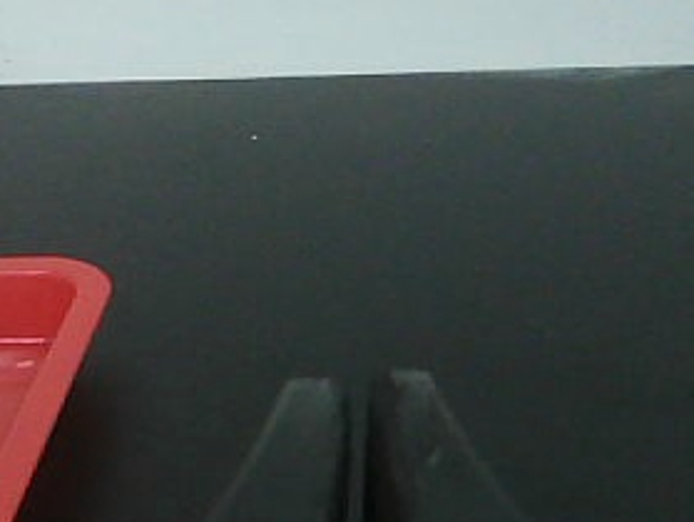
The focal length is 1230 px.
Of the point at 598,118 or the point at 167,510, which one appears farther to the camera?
the point at 598,118

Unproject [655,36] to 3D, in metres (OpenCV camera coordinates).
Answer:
(0.218, -0.159, 0.861)

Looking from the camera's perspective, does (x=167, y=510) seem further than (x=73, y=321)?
No

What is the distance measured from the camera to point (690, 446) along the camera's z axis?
45.2cm

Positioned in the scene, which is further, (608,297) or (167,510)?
(608,297)

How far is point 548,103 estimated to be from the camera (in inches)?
31.30

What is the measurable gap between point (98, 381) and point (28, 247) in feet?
0.487

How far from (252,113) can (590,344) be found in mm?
353

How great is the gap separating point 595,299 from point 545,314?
1.10 inches

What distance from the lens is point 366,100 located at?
0.815 meters

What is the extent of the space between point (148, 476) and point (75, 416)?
54mm

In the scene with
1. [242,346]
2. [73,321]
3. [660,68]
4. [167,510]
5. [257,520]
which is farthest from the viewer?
[660,68]

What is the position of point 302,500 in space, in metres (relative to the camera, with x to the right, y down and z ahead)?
(-0.003, 0.018, 0.093)

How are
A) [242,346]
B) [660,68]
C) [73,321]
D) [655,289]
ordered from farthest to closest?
1. [660,68]
2. [655,289]
3. [242,346]
4. [73,321]

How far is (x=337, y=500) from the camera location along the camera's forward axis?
96mm

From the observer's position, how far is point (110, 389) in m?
0.498

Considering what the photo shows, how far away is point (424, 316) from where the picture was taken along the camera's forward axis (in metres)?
0.544

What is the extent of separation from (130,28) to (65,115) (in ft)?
0.303

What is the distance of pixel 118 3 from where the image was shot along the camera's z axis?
858 millimetres

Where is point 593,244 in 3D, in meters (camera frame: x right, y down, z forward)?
(0.121, -0.008, 0.605)

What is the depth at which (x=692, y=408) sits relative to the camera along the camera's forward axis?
0.473 metres

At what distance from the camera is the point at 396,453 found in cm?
10.1

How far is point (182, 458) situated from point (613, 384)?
0.170m
